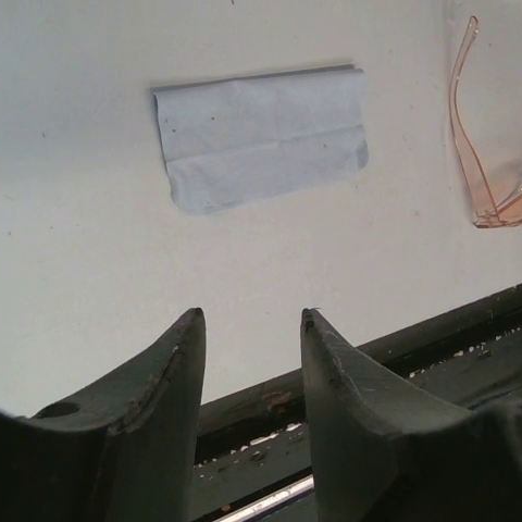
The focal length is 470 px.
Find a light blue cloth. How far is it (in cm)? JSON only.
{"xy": [261, 135], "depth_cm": 28.2}
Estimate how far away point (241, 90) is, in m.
0.270
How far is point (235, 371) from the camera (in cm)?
30.6
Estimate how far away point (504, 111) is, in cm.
36.7
